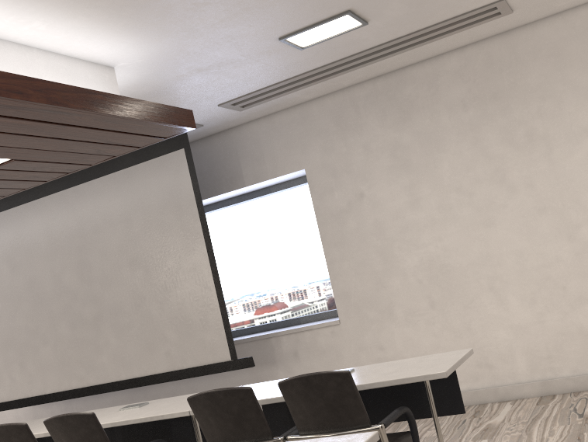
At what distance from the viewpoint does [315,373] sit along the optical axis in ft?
10.0

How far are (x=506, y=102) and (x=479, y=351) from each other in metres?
2.06

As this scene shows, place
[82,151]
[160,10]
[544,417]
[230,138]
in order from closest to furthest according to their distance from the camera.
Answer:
[160,10] → [82,151] → [544,417] → [230,138]

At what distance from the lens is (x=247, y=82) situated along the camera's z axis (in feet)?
17.7

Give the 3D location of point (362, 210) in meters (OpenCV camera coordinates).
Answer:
(0.61, -0.09, 6.12)

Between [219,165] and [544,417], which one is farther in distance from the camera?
[219,165]

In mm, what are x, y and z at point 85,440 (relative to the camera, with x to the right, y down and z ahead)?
(-1124, 1183, 3737)

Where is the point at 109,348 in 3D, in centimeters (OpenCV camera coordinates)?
(-177, 122, 667)

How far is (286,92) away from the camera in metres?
5.85

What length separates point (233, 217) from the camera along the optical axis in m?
7.24

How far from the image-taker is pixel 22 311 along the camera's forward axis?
7176mm

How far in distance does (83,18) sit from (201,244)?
2788 millimetres

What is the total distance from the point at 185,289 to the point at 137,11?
3048 millimetres

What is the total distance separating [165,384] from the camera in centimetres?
717

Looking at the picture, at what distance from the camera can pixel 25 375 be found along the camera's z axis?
23.6 feet

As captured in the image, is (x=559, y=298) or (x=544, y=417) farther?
(x=559, y=298)

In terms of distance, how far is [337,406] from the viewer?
3068 mm

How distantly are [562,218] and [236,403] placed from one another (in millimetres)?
3301

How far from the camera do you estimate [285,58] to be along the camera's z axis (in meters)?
5.01

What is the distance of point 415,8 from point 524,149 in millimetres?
1617

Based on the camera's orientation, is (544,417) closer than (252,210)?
Yes

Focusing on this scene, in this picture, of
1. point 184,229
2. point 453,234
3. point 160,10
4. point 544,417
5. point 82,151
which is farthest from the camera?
point 184,229

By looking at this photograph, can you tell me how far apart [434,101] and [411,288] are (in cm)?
161
